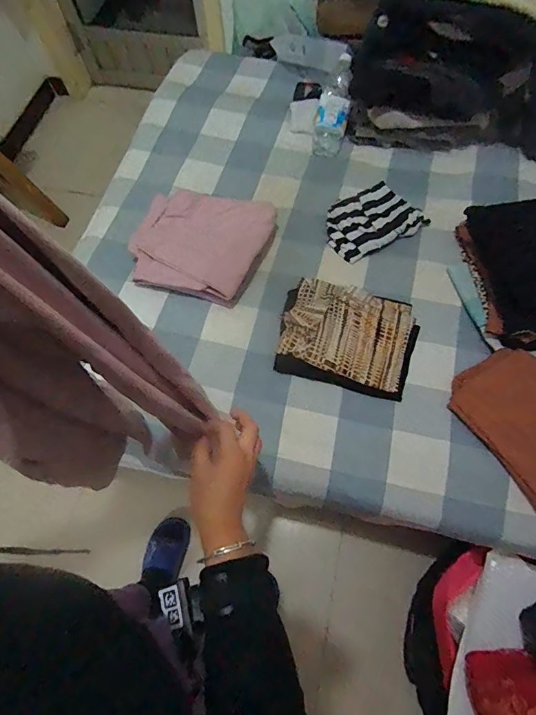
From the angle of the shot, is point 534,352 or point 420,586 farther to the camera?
point 420,586

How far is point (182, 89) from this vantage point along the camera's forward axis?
1159 mm

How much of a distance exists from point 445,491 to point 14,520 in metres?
1.237

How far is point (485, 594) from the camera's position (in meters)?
0.778

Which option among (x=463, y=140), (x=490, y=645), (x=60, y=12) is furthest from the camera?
(x=60, y=12)

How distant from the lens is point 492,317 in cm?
80.5

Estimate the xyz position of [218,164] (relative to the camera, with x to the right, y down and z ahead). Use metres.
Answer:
(-0.128, -0.499, 1.050)

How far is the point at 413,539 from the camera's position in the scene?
1080 mm

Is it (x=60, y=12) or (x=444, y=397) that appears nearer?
(x=444, y=397)

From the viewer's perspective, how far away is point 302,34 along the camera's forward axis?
1.124m

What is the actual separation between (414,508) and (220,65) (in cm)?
131.8

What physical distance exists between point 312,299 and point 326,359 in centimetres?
13.5

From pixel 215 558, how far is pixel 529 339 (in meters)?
0.697

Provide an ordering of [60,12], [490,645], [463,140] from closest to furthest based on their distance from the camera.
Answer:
[490,645] < [463,140] < [60,12]

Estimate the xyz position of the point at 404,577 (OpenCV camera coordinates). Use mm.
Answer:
(368, 595, 1097)

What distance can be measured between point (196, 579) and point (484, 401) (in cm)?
60.5

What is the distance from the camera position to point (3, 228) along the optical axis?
0.731 feet

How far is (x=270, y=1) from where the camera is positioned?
55.20 inches

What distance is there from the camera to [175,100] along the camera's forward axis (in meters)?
1.142

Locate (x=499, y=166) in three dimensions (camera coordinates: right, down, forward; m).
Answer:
(0.582, -0.480, 1.018)

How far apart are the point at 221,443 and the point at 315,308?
44.0 cm

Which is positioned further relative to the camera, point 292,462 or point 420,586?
point 420,586

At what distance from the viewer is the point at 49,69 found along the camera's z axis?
1.817 meters
